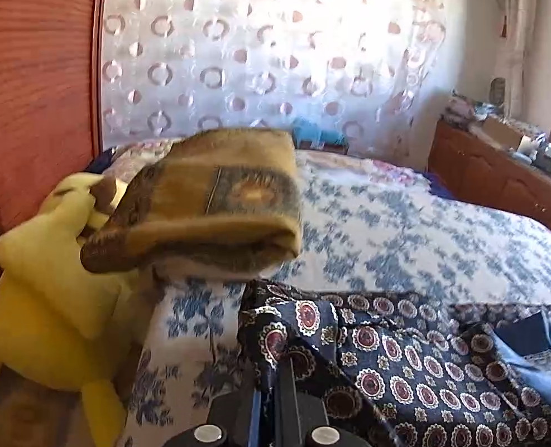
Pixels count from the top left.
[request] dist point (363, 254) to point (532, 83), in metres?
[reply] Estimated: 2.241 metres.
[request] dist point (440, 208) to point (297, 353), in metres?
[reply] Estimated: 0.427 metres.
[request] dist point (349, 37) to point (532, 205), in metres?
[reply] Estimated: 1.379 metres.
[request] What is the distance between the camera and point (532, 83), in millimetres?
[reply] Roughly 1616 millimetres from the viewpoint.
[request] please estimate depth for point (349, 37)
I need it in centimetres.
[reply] Its depth is about 184.0 centimetres.
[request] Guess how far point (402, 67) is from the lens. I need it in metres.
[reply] 1.935 metres or so.
